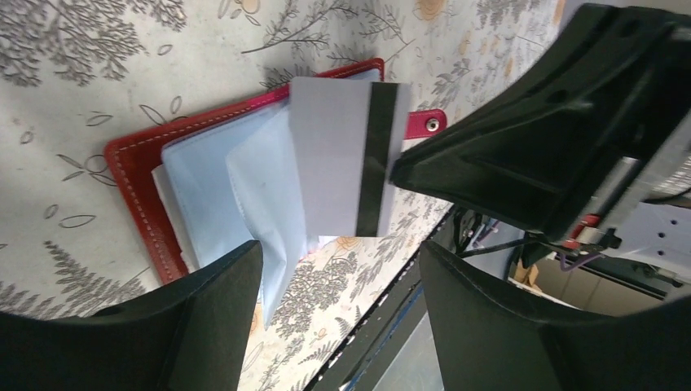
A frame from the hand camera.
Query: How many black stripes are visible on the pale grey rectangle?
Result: One
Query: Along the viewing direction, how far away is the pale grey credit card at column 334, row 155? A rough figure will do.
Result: 17 cm
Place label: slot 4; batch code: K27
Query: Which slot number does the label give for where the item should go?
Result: Slot 4
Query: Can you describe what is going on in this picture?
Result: A table is covered with a patterned cloth, and a red item with pale blue and white contents lies open on it. A pale rectangular item with a dark band is over it, close to a black mechanical part. Dark gripper fingers show along the bottom edge, and there are cables and other clutter off to the right.
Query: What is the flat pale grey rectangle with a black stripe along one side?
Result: A card with a magnetic stripe
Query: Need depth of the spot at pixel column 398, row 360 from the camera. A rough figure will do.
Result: 43 cm
